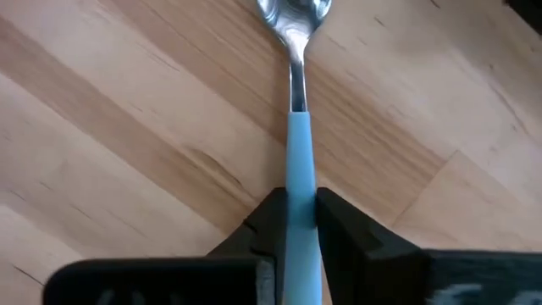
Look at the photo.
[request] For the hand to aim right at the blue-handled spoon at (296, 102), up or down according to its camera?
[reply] Up.
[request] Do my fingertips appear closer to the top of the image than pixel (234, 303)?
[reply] Yes.
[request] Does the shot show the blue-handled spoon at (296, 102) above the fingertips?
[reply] Yes.
